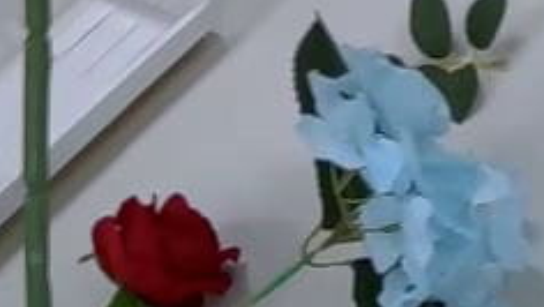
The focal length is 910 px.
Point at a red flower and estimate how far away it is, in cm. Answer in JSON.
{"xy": [178, 259], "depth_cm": 52.7}
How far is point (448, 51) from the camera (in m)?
0.61
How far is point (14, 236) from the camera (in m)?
0.71
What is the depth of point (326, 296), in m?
0.52
